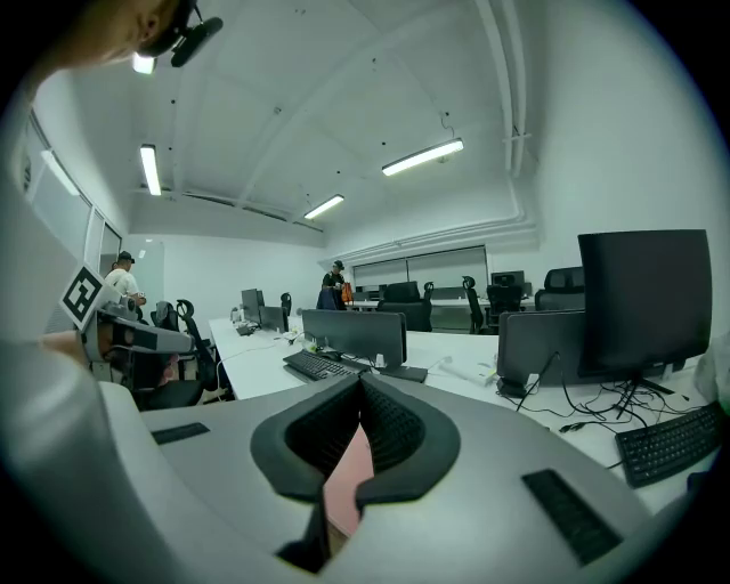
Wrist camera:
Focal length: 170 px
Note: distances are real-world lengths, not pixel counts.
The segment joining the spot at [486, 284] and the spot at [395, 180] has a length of 280.1cm.
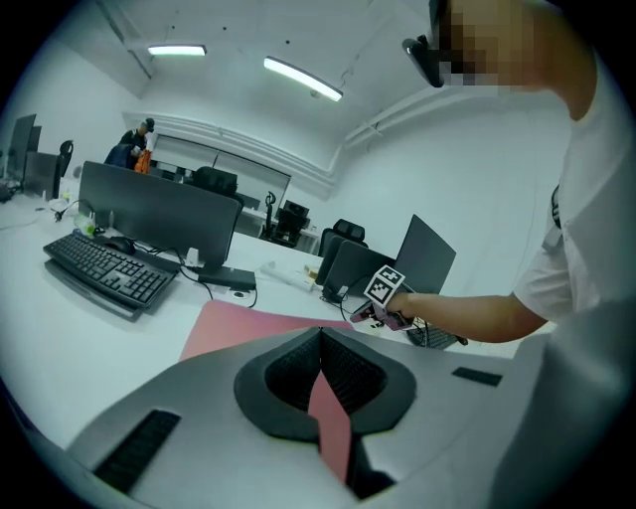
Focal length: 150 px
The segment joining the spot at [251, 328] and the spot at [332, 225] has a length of 282.7cm.
